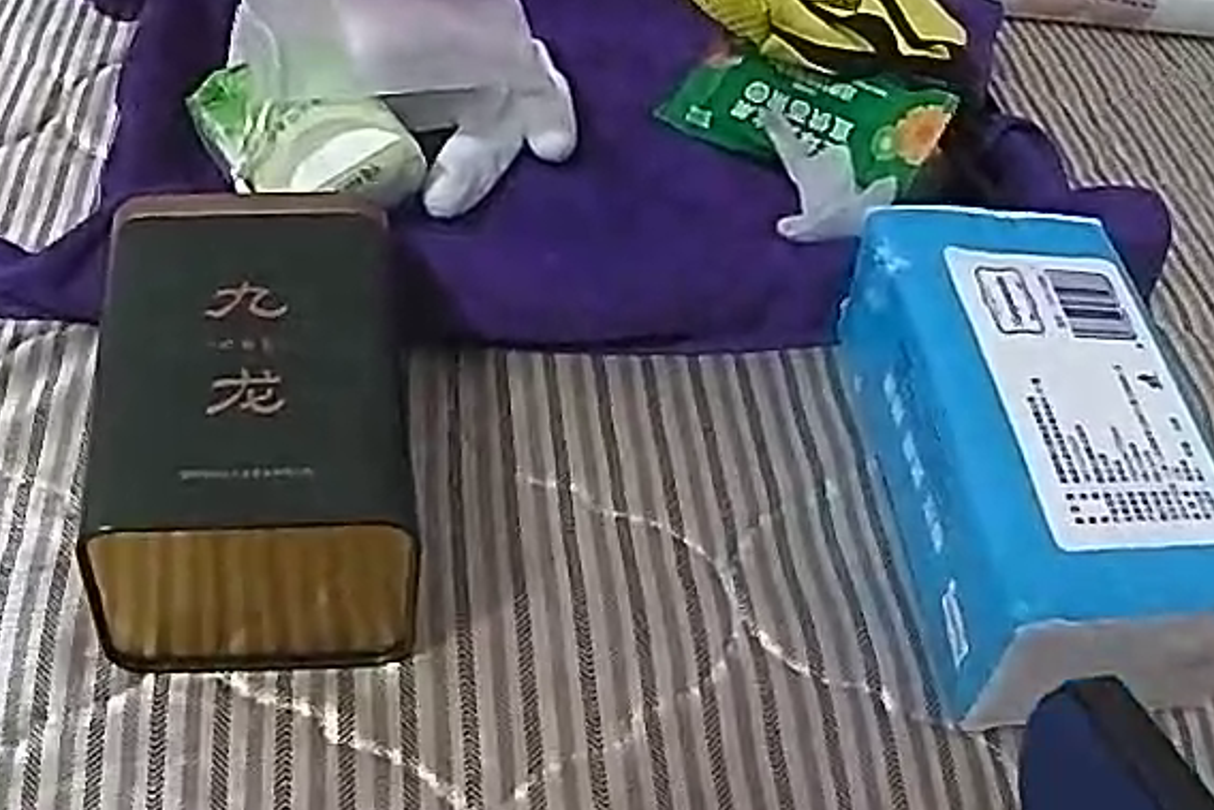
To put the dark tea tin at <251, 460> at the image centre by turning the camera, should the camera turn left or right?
left
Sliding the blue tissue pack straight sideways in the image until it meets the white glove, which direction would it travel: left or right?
left
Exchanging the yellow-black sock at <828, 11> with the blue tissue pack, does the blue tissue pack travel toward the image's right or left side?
left
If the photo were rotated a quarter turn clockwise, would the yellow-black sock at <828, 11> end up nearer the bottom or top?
bottom
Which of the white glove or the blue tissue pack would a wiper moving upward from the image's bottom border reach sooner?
the blue tissue pack
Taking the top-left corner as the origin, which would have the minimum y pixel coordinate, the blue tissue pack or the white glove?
the white glove
